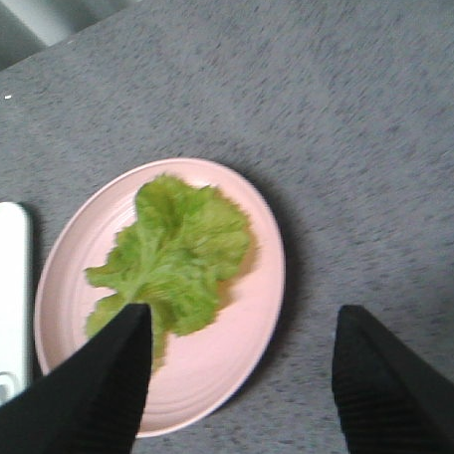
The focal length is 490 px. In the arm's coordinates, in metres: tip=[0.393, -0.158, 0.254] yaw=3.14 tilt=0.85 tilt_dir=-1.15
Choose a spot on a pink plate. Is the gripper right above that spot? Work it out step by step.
Pink plate: at (211, 361)
Spot straight below the gripper: (384, 388)
Offset right in the picture ~ -0.109 m
Offset up in the picture ~ 0.017 m
Picture right, in the arm's axes = (cos(yaw), sin(yaw)) = (cos(3.14), sin(3.14)) = (-1.000, 0.002)
Picture up, in the arm's axes = (-sin(yaw), cos(yaw)) = (-0.002, -1.000)
Move = offset right * picture right + offset up * picture up = -0.109 * (-1.000, 0.002) + 0.017 * (-0.002, -1.000) = (0.109, -0.017) m
New position = tip + move = (0.393, -0.158) + (0.109, -0.017) = (0.502, -0.175) m
Distance to move = sqrt(0.109**2 + (-0.017)**2) = 0.110 m
Lined up (within 0.02 m)? 0.110 >= 0.02, so no
